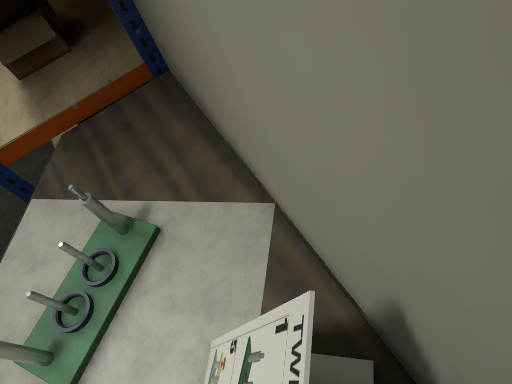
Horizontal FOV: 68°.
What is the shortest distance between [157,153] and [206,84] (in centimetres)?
20.4

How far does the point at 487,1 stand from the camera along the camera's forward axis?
0.089m

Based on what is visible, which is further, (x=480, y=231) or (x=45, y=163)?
(x=45, y=163)

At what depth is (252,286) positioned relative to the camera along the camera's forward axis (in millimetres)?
504

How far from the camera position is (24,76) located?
82.9 centimetres

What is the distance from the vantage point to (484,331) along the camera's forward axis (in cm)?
19.5

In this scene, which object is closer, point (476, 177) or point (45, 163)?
point (476, 177)

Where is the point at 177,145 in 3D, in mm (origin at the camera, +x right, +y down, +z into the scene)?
(-137, -81, 665)

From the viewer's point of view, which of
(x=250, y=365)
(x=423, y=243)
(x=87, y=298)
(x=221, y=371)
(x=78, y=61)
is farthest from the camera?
(x=78, y=61)

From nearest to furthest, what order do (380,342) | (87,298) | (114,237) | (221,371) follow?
(221,371) → (380,342) → (87,298) → (114,237)

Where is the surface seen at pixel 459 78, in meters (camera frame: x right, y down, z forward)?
(0.059, -0.033, 0.110)

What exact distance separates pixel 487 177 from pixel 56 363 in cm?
54.9

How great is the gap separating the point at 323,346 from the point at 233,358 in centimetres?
14.5

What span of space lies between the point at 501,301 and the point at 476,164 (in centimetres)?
7.4

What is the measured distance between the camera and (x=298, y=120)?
0.852ft

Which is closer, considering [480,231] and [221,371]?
[480,231]

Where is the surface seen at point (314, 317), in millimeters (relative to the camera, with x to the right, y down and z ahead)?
(72, 154, 467)

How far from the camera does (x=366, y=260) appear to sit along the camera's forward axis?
0.316 m

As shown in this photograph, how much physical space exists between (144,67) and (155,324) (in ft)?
1.680

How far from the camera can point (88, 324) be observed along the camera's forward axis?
1.682ft

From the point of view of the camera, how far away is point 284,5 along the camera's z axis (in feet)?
0.589

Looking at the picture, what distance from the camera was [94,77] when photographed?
77.5 cm

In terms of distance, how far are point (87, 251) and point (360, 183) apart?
18.87 inches
